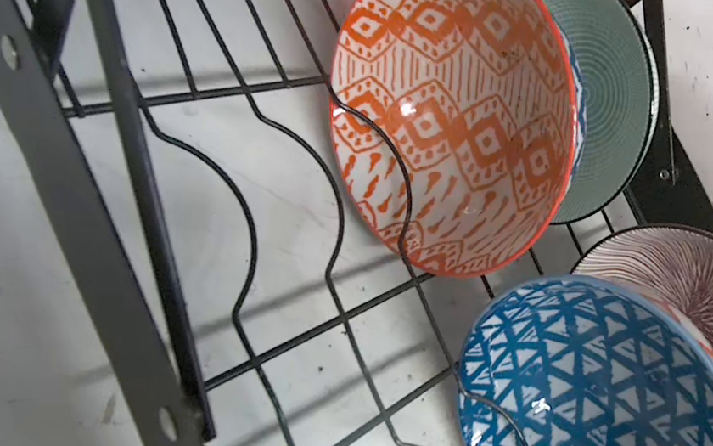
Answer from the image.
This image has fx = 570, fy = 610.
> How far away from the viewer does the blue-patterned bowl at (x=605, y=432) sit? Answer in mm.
The camera is 215 mm from the blue-patterned bowl at (x=605, y=432).
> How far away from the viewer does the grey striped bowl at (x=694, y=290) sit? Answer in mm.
The camera is 237 mm from the grey striped bowl at (x=694, y=290).
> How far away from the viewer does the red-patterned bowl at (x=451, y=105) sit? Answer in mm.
The camera is 266 mm from the red-patterned bowl at (x=451, y=105).
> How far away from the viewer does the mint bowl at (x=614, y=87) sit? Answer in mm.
The camera is 229 mm from the mint bowl at (x=614, y=87).
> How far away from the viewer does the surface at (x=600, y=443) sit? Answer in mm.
The camera is 217 mm from the surface at (x=600, y=443).
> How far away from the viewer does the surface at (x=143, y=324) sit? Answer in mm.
The camera is 152 mm from the surface at (x=143, y=324).
